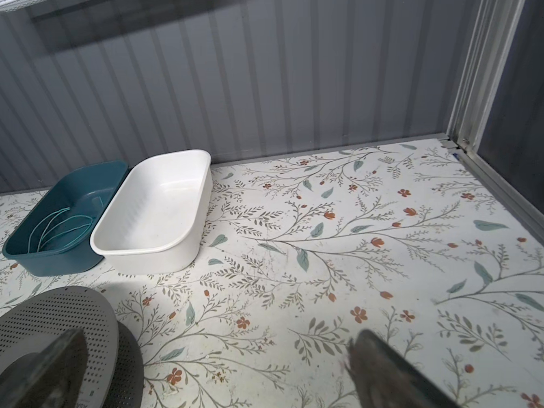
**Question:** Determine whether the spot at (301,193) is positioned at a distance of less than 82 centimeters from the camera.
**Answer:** Yes

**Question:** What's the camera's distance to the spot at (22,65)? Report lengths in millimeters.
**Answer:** 472 millimeters

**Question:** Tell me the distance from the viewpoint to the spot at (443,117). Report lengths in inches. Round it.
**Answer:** 23 inches

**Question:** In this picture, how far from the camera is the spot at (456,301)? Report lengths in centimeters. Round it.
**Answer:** 33 centimeters

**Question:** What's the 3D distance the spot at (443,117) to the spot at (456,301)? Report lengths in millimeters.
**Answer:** 378 millimeters

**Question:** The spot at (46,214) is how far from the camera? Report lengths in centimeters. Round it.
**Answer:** 46 centimeters

